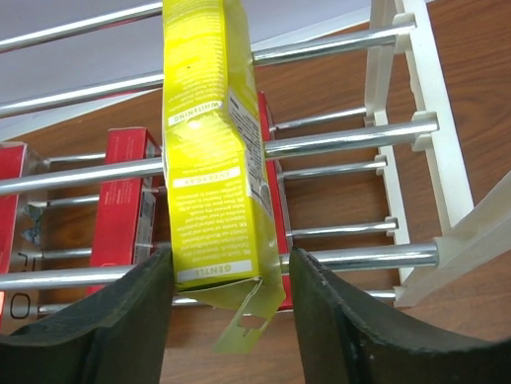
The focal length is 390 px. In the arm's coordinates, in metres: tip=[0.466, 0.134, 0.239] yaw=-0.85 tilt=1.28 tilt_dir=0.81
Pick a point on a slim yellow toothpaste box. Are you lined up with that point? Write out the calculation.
Slim yellow toothpaste box: pixel (227, 266)
Spot straight below the gripper: (230, 257)
Error right in the image ≈ 0.003 m
Error up in the image ≈ -0.007 m
Image right, in the arm's axes = (cos(yaw), sin(yaw)) = (cos(-0.85), sin(-0.85)) = (0.660, -0.751)
Image up, in the arm's axes = (-sin(yaw), cos(yaw)) = (0.751, 0.660)
Move = error right × image right + error up × image up = 0.003 × (0.660, -0.751) + (-0.007) × (0.751, 0.660) = (-0.003, -0.007) m
Goal = tip + move = (0.466, 0.134) + (-0.003, -0.007) = (0.463, 0.127) m
Length of the move = √((-0.003)² + (-0.007)²) = 0.008 m
Lined up (within 0.02 m)? 0.008 < 0.02, so yes
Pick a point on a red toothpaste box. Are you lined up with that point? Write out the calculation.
Red toothpaste box: pixel (123, 224)
Spot straight below the gripper: (230, 257)
Error right in the image ≈ -0.135 m
Error up in the image ≈ 0.076 m
Image right, in the arm's axes = (cos(yaw), sin(yaw)) = (cos(-0.85), sin(-0.85)) = (0.660, -0.751)
Image up, in the arm's axes = (-sin(yaw), cos(yaw)) = (0.751, 0.660)
Move = error right × image right + error up × image up = -0.135 × (0.660, -0.751) + 0.076 × (0.751, 0.660) = (-0.032, 0.152) m
Goal = tip + move = (0.466, 0.134) + (-0.032, 0.152) = (0.434, 0.286) m
Length of the move = √((-0.032)² + 0.152²) = 0.155 m
Lined up (within 0.02 m)? 0.155 ≥ 0.02, so no
